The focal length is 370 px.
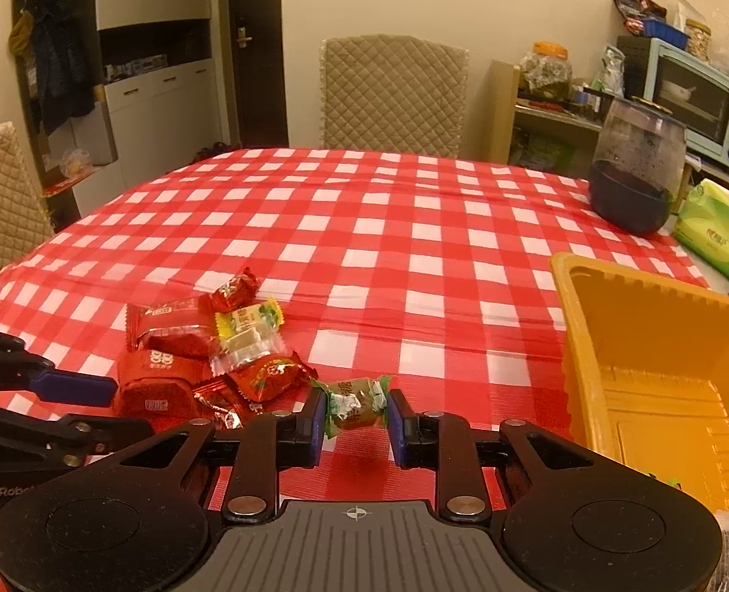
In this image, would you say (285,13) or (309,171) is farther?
(285,13)

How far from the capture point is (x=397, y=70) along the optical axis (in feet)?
3.07

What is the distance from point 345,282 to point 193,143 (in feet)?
9.20

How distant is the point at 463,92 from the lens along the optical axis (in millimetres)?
938

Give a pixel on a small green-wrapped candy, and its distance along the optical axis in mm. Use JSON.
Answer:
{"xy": [356, 405], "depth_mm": 136}

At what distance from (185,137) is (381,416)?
2864 mm

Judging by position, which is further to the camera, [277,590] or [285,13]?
[285,13]

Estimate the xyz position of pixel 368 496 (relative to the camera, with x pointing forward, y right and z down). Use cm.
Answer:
(15.8, 0.2, 9.4)

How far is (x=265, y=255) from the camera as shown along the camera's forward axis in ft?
1.04

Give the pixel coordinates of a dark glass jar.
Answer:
(637, 168)

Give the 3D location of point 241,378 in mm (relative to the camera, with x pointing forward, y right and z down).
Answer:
(197, -68, 46)

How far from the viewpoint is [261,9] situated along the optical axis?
2241 mm

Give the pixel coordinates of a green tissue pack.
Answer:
(717, 233)

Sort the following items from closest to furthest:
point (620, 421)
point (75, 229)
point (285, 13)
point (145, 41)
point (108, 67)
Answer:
point (620, 421), point (75, 229), point (285, 13), point (108, 67), point (145, 41)

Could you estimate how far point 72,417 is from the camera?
11.7 cm

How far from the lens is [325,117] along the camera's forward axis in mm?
1027

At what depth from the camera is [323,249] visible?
0.32 metres

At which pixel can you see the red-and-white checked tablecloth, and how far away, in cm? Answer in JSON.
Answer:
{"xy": [382, 223], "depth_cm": 35.9}

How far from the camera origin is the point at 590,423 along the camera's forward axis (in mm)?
116

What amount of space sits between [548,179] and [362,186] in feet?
0.95

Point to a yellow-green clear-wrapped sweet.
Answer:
(250, 332)

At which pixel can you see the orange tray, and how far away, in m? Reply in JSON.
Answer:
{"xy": [657, 352], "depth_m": 0.202}

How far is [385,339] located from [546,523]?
19.1 centimetres
